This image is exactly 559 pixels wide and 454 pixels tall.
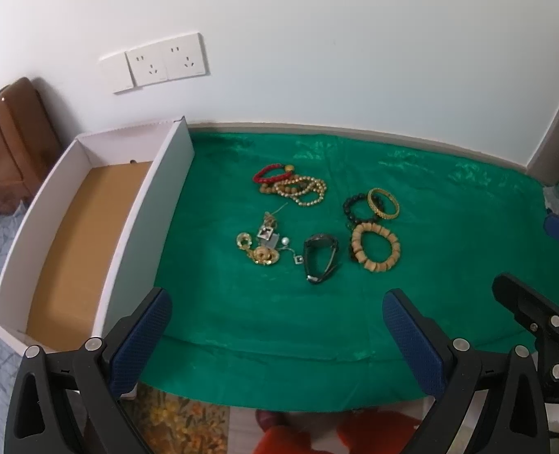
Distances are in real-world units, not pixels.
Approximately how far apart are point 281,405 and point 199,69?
564 millimetres

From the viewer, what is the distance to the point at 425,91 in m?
0.394

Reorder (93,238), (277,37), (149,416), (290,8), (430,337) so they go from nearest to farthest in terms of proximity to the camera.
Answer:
(430,337), (290,8), (277,37), (93,238), (149,416)

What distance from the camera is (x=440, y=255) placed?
374 mm

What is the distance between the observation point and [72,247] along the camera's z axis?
0.383m

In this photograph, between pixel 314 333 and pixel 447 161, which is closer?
pixel 314 333

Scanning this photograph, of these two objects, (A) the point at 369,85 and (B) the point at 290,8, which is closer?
(B) the point at 290,8

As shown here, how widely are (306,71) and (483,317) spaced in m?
0.539

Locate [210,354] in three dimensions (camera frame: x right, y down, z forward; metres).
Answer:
(-0.090, 0.170, 0.297)

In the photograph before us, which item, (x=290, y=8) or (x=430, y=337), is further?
(x=290, y=8)

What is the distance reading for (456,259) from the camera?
367 millimetres

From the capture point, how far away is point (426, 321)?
0.078 metres

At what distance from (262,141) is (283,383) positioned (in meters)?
0.439

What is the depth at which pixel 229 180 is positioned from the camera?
18.57 inches

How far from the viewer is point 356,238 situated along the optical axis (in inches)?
14.82

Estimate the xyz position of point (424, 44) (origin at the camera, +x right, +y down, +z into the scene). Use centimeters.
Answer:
(26.8, -33.0, 31.6)

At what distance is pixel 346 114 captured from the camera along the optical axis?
0.469 m

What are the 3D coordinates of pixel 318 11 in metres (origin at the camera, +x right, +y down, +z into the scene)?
(0.067, -0.356, 0.304)

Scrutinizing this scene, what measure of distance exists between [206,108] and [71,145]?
34.8 centimetres

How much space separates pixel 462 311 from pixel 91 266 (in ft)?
2.102

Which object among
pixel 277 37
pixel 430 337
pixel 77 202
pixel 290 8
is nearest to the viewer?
pixel 430 337

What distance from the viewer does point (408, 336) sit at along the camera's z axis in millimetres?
81

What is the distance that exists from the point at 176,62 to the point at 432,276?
23.65 inches
